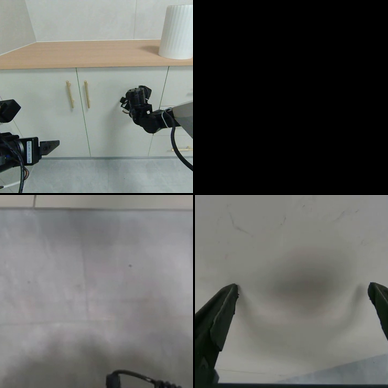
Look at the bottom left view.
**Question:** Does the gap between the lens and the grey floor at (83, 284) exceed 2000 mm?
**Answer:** nope

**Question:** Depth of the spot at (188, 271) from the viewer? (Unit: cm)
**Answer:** around 88.9 cm

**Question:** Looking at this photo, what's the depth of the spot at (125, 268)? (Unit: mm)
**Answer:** around 852 mm

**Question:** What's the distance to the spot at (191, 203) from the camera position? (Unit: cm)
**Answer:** around 77.9 cm

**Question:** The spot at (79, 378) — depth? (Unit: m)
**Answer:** around 0.767 m

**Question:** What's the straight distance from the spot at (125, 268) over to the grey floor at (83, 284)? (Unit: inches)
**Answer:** around 4.3 in

